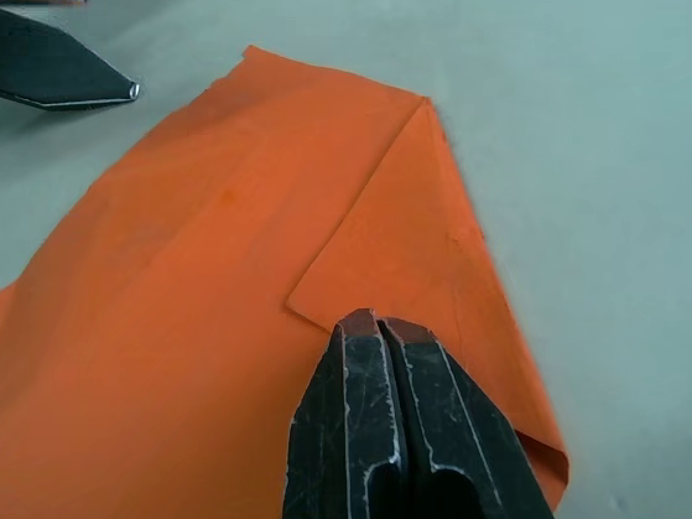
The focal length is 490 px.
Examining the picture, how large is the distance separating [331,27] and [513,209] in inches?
3.78

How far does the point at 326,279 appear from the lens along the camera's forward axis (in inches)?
4.47

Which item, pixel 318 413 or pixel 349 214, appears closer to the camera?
pixel 318 413

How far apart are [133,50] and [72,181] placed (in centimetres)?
6.4

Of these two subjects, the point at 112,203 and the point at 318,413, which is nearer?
the point at 318,413

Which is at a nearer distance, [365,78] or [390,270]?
[390,270]

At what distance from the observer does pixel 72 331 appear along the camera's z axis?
0.375 feet

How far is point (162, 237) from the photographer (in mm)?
126

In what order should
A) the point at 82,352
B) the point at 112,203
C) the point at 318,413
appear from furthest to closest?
the point at 112,203 > the point at 82,352 > the point at 318,413

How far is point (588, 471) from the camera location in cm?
8.8

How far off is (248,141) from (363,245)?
5.3cm

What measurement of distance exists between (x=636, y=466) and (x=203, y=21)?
0.20 metres

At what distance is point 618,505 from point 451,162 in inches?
3.35

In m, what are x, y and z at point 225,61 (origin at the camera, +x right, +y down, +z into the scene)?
(-0.042, -0.070, 0.171)

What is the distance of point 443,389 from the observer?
0.07 metres

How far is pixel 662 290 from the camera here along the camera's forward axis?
0.344 feet

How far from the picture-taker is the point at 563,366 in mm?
100

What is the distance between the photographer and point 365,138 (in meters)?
0.14

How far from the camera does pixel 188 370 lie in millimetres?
106

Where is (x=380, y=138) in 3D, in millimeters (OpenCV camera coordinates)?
(10, -34, 135)

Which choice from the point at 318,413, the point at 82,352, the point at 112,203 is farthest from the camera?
the point at 112,203

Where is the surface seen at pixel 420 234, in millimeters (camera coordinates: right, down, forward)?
(18, -6, 115)

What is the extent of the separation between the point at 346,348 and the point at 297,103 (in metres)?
0.10
